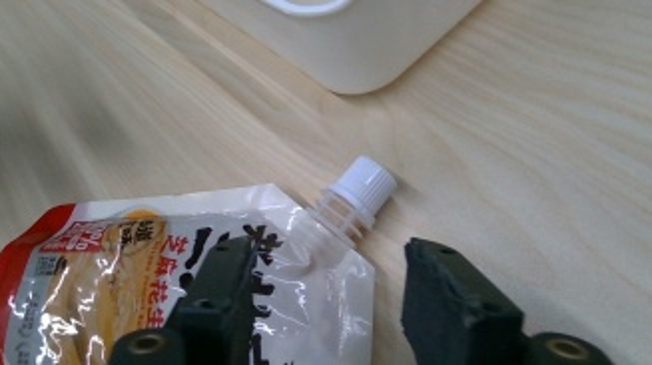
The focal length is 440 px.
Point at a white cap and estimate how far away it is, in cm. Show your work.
Location: (365, 186)
Opposite edges: (348, 170), (382, 204)
Size in pixels = √((382 − 348)² + (204 − 170)²) = 48 px
True size ≈ 1.6 cm
Distance = focal length × true size ÷ size in pixels = 440 × 1.6 ÷ 48 = 14.7 cm
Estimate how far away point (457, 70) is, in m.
0.17
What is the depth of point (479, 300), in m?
0.07
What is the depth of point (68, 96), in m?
0.26
